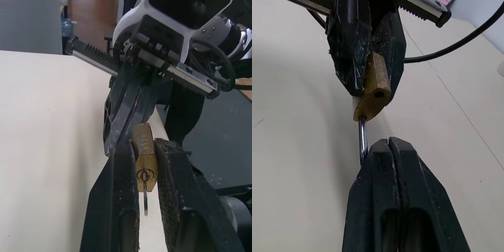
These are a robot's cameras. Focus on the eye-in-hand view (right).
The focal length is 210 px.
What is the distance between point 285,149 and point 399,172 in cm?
18.6

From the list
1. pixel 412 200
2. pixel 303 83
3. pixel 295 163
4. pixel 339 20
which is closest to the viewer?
pixel 412 200

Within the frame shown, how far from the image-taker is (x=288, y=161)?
21.1 centimetres

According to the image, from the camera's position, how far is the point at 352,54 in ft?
0.28

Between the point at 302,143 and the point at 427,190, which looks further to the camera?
the point at 302,143

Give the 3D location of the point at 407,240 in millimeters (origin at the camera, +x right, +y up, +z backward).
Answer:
(9, -34, -61)

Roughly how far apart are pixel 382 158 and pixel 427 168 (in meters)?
0.02

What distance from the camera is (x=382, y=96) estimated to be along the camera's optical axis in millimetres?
91

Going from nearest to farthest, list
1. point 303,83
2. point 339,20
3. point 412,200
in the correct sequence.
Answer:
1. point 412,200
2. point 339,20
3. point 303,83

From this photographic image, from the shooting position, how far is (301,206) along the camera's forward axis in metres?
0.19

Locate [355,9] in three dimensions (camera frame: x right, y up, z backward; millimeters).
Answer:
(-10, 53, -93)

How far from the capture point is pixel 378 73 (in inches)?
3.49

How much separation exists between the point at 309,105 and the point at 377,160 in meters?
0.22

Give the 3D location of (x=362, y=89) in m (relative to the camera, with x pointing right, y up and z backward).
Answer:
(-0.007, 0.016, -0.090)

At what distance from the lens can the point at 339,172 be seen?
0.22 meters

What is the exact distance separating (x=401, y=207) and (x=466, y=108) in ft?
1.27

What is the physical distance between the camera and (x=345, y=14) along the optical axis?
0.09 meters

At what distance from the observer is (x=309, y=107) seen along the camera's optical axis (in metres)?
0.27

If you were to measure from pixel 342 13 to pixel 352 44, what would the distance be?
1.7 centimetres

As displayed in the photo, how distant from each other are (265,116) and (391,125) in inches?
6.42

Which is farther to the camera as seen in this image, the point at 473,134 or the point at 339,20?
the point at 473,134

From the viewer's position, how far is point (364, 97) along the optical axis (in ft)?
0.30

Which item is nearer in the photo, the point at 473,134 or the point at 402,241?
the point at 402,241
